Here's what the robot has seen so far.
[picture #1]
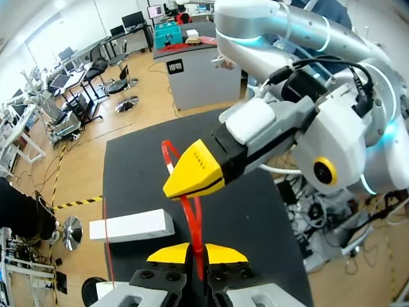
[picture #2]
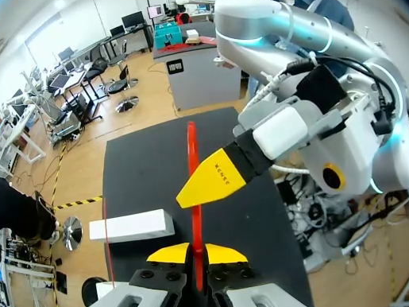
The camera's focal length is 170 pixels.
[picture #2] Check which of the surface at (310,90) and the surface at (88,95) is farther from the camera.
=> The surface at (88,95).
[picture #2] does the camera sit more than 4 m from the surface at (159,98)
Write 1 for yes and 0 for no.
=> 0
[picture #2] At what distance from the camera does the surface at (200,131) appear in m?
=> 0.76 m.
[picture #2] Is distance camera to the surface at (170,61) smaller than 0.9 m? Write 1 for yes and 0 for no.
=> 0
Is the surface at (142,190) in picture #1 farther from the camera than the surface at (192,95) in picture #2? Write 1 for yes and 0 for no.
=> 0
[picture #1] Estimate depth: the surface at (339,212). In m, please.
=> 0.95 m.
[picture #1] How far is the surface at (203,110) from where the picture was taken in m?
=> 1.98 m.
